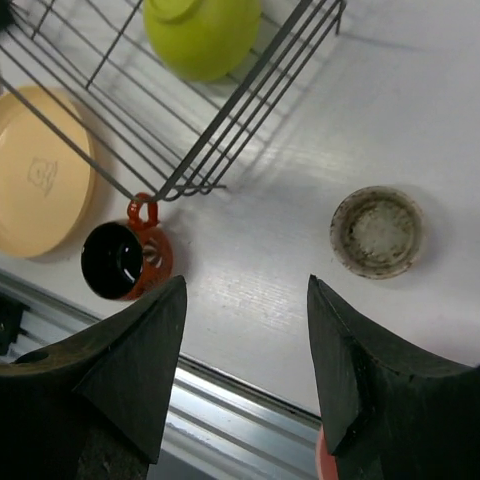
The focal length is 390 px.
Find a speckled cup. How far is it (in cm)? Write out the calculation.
Pixel: (378, 222)
Opposite edges: (377, 186), (377, 278)
Apparent size = 278 - 186 = 92 px
Real size ≈ 7.1 cm
Depth = focal length × real size / apparent size = 390 × 7.1 / 92 = 30.1 cm
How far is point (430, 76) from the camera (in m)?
0.327
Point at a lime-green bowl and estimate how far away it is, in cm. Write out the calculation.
Pixel: (203, 37)
Opposite edges: (149, 41), (254, 41)
Apparent size = 254 - 149 = 105 px
Real size ≈ 9.3 cm
Depth = focal length × real size / apparent size = 390 × 9.3 / 105 = 34.5 cm
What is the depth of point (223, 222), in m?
0.390
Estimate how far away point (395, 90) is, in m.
0.336
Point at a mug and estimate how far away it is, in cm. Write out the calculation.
Pixel: (127, 254)
Opposite edges: (90, 286), (160, 230)
Apparent size = √((160 - 90)² + (286 - 230)²) = 90 px
Real size ≈ 8.5 cm
Depth = focal length × real size / apparent size = 390 × 8.5 / 90 = 36.8 cm
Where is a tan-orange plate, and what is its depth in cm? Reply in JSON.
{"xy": [27, 184], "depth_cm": 47.5}
